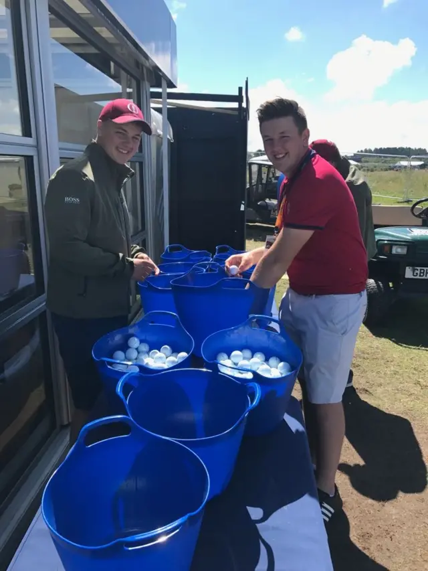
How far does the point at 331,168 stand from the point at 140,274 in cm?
93

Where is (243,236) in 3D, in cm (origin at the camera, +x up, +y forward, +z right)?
(65, 543, 39)

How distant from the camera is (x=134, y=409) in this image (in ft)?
3.76

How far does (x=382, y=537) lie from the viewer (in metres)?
2.12

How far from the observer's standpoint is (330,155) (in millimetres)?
2953

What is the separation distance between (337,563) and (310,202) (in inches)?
67.2

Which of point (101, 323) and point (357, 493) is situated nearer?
point (101, 323)

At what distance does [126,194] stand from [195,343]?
8.20 ft

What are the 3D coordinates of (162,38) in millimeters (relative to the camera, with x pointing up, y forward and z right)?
(2013, 3336, -423)

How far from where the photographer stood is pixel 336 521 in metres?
2.20

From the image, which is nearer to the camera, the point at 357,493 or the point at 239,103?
the point at 357,493

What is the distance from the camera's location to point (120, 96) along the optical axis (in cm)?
358

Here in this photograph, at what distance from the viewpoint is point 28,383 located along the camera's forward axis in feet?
7.13

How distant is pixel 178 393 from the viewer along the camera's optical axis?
4.09 ft

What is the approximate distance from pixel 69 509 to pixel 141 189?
12.0 ft

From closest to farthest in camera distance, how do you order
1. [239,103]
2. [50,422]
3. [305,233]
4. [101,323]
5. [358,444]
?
[305,233], [101,323], [50,422], [358,444], [239,103]

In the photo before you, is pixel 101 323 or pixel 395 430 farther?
pixel 395 430

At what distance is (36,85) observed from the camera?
1910 mm

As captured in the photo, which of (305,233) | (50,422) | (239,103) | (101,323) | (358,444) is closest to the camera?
(305,233)

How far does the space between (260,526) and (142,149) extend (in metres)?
3.80

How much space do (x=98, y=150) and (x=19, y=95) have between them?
48cm

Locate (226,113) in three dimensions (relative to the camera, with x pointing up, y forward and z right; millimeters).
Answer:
(2167, 5156, 156)

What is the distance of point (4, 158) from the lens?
1.80 m
